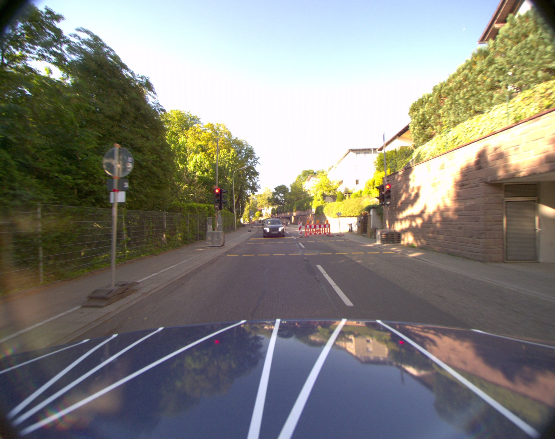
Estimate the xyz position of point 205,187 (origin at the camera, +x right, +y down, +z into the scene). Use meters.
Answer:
(-8.90, -4.23, 23.77)

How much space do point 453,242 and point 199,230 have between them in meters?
13.7

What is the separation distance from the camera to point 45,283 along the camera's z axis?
4542 mm

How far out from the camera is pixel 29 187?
14.4ft

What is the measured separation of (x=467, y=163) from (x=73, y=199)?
12.5m

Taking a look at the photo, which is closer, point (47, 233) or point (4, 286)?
point (4, 286)

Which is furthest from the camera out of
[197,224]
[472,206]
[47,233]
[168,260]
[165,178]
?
[197,224]

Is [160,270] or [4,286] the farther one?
[160,270]

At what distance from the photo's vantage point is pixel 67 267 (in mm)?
5129

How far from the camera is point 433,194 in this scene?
794 cm

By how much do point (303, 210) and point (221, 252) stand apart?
36.9m

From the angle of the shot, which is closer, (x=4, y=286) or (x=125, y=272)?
(x=4, y=286)

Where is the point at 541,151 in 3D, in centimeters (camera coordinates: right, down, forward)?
(627, -167, 465)

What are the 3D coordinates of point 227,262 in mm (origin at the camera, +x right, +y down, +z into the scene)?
(-2036, 1632, 7828)

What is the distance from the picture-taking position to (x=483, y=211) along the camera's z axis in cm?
599

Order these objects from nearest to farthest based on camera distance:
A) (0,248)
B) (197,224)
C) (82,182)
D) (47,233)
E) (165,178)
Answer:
(0,248) < (47,233) < (82,182) < (165,178) < (197,224)

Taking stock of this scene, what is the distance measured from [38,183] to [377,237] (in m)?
13.2

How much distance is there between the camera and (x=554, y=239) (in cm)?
588

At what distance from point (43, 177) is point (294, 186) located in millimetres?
50955

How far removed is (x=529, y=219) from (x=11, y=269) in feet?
43.6

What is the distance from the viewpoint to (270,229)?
16163mm

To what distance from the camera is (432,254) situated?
26.2ft

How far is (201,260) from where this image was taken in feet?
26.1
